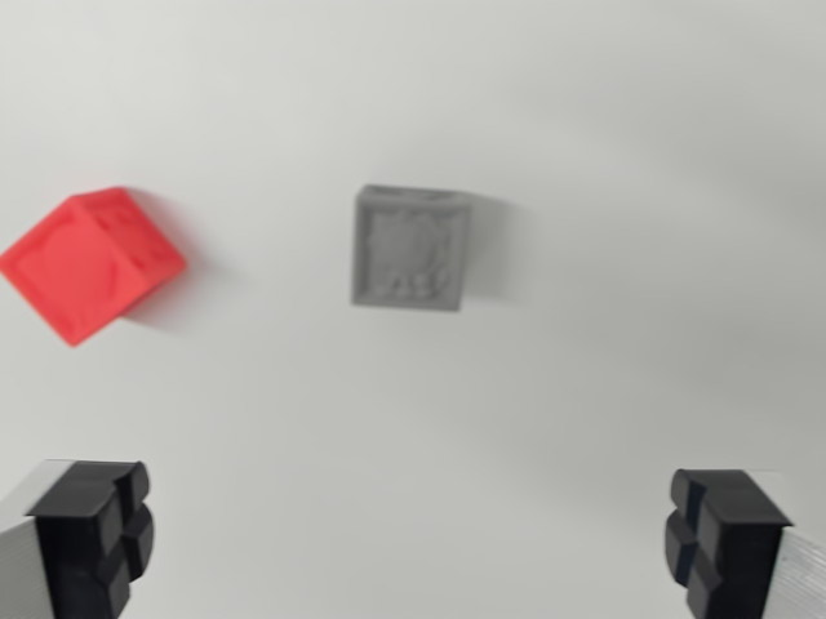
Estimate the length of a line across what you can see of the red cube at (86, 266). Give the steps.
Actual size ~ 7.1 cm
Endpoints: (37, 309), (145, 216)
Size in the image = sqrt((145 - 37)**2 + (309 - 216)**2) = 143 px
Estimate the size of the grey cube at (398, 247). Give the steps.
Actual size ~ 5.2 cm
Endpoints: (356, 244), (465, 252)
Size in the image = sqrt((465 - 356)**2 + (252 - 244)**2) = 109 px
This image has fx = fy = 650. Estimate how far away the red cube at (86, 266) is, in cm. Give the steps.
Depth = focal length * actual size / size in the image = 650 * 7.1 / 143 = 32.3 cm
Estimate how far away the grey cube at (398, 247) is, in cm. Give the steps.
Depth = focal length * actual size / size in the image = 650 * 5.2 / 109 = 31.0 cm
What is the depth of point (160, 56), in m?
0.334
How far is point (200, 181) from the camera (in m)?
0.352
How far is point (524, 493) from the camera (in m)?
0.406
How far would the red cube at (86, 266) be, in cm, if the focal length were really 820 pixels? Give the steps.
Depth = focal length * actual size / size in the image = 820 * 7.1 / 143 = 40.7 cm
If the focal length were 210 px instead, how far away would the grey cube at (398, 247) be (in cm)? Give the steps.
Depth = focal length * actual size / size in the image = 210 * 5.2 / 109 = 10.0 cm
